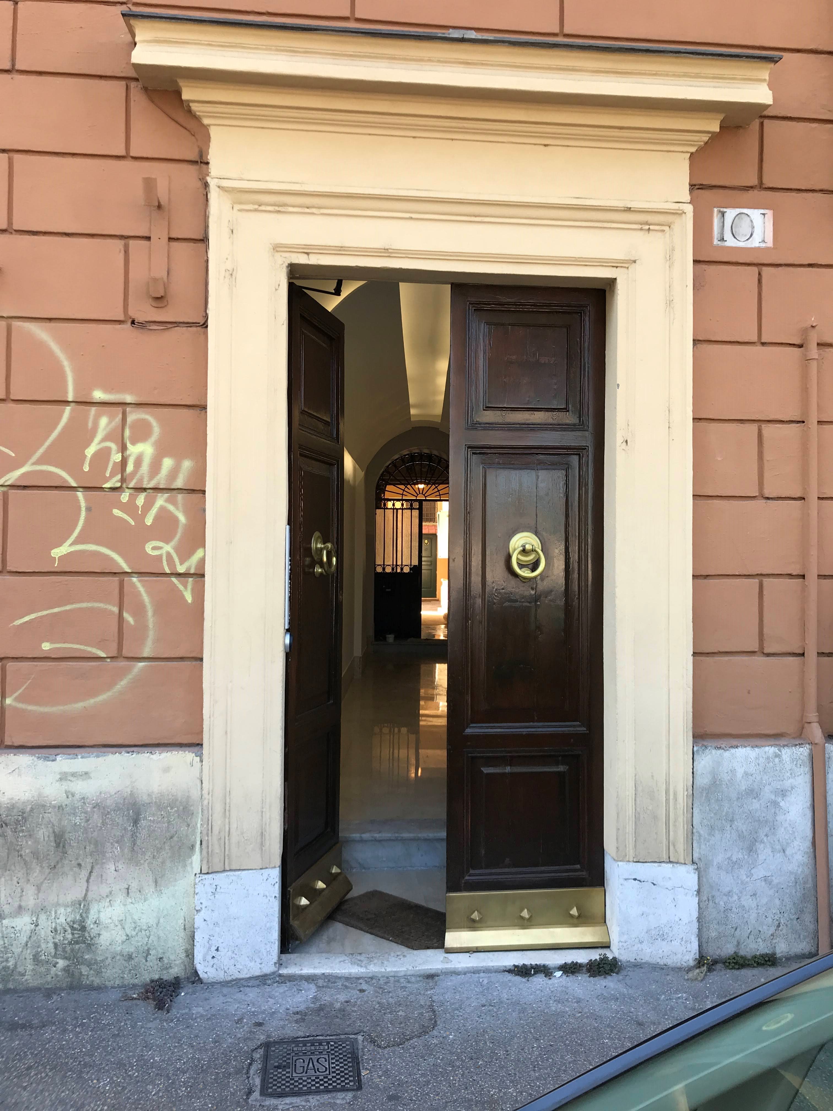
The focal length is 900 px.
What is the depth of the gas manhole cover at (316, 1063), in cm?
279.8
